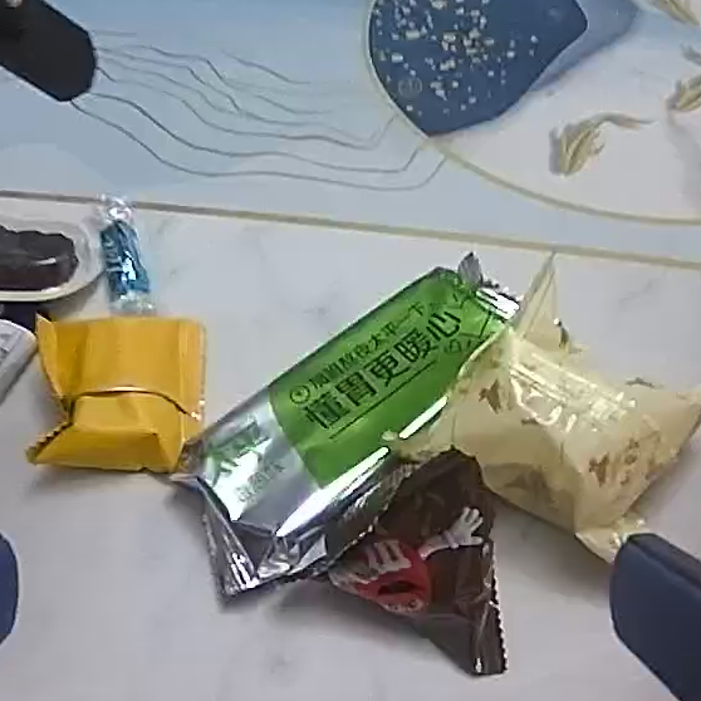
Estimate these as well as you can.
A cursor meant for the cream pouch was placed on the yellow packet at (x=119, y=407) by mistake. Which direction, as seen in this photo, corrects it: right or left?
Right
For a narrow frame that holds only half the photo, left or right, which half should go in so the cream pouch is included?
Right
If the picture were flipped upside down, would the yellow packet at (x=119, y=407) be below the brown chocolate packet at (x=440, y=574)?
Yes
If you stood behind the lens, would the brown chocolate packet at (x=440, y=574) be on your right compared to the yellow packet at (x=119, y=407)?
Yes
